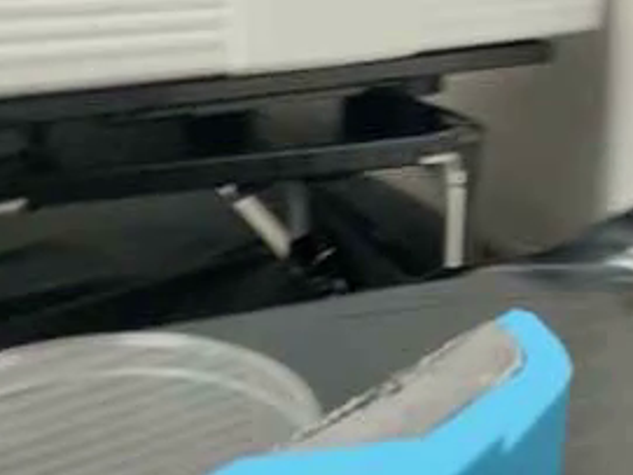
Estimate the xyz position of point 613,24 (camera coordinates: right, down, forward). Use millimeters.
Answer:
(148, -106, 513)

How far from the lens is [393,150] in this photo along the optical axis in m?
0.451

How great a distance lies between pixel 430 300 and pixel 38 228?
1.982ft

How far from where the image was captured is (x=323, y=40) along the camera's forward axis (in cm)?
39.1

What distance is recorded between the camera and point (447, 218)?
46.9 centimetres

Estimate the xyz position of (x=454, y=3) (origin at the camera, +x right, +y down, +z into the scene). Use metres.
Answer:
(0.055, -0.094, 0.416)

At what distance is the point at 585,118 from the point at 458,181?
0.129 m

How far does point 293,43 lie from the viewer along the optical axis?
15.20 inches

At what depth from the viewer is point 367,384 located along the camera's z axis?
23.7 cm

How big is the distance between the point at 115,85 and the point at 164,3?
3.4 cm

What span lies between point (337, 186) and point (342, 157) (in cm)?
21.4

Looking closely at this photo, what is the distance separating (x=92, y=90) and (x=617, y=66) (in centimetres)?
27.4

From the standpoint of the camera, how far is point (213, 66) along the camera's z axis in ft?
1.230

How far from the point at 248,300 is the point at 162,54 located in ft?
1.162

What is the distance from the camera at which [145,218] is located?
0.845 m

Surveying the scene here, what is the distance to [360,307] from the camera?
0.276 meters

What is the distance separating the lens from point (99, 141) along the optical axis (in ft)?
1.457

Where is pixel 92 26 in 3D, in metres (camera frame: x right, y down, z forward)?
(-0.073, -0.069, 0.351)
